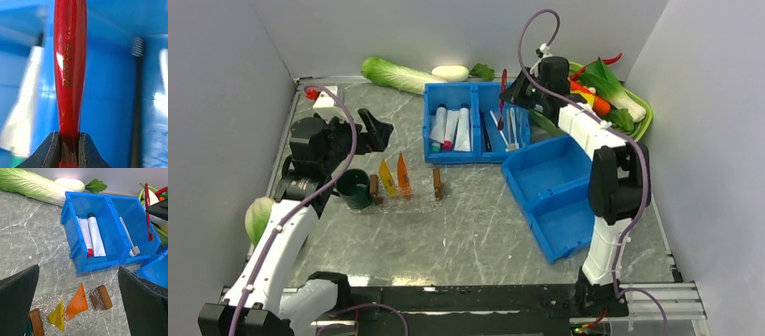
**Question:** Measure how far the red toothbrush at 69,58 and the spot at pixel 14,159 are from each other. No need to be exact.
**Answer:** 29cm

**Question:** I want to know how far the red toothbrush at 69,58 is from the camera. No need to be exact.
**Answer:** 12cm

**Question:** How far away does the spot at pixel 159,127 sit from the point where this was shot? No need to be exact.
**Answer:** 28cm

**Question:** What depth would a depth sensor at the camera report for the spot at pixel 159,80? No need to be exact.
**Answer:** 29cm

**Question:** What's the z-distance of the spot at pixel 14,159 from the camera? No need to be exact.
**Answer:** 37cm

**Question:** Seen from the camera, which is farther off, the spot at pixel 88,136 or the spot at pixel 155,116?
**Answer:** the spot at pixel 155,116

